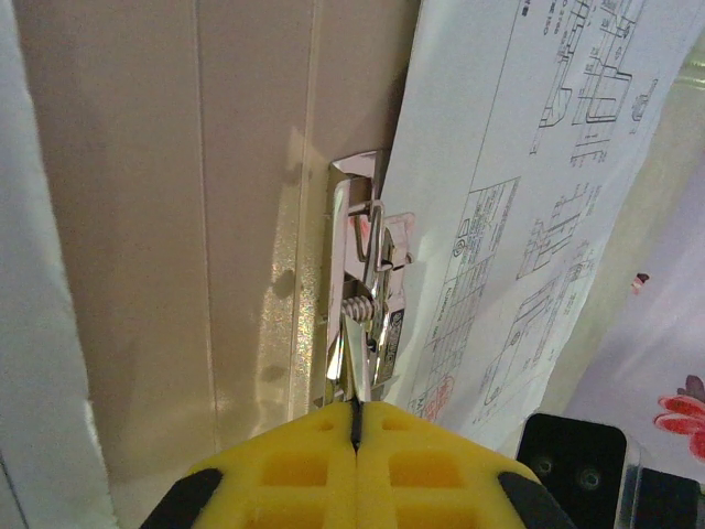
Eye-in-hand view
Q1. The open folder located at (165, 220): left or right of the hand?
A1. Left.

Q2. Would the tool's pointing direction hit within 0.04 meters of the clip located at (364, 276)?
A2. Yep.

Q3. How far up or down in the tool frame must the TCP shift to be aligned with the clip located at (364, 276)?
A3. 2.2 centimeters up.

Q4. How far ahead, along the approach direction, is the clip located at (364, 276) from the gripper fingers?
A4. About 1.7 centimeters.

